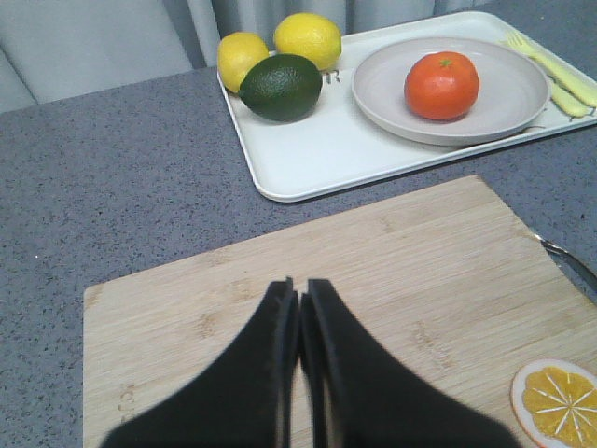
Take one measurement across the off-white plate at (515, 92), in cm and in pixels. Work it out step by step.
Real span: about 19.5 cm
Opposite edges: (353, 91), (549, 91)
Apparent span = 549 - 353 = 196 px
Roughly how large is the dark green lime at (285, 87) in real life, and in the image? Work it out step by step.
Real span: about 7.5 cm
Opposite edges: (250, 70), (316, 103)
Apparent span = sqrt((316 - 250)^2 + (103 - 70)^2) = 74 px
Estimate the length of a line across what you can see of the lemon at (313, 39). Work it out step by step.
Real span: about 7.9 cm
Opposite edges: (279, 25), (341, 51)
Apparent span = sqrt((341 - 279)^2 + (51 - 25)^2) = 67 px
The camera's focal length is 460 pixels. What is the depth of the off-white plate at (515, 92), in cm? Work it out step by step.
Distance = focal length * real span / apparent span = 460 * 19.5 / 196 = 45.8 cm
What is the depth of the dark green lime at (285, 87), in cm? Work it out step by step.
Distance = focal length * real span / apparent span = 460 * 7.5 / 74 = 46.6 cm
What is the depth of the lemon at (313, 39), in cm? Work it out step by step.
Distance = focal length * real span / apparent span = 460 * 7.9 / 67 = 54.2 cm
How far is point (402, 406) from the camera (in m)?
0.063
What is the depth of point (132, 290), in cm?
33.4
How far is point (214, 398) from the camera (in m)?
0.065
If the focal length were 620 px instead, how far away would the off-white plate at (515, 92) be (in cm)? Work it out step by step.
Distance = focal length * real span / apparent span = 620 * 19.5 / 196 = 61.7 cm
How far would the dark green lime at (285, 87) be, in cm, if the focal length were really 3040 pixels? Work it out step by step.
Distance = focal length * real span / apparent span = 3040 * 7.5 / 74 = 308.1 cm
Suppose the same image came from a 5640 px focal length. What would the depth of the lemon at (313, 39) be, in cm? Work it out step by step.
Distance = focal length * real span / apparent span = 5640 * 7.9 / 67 = 665.0 cm
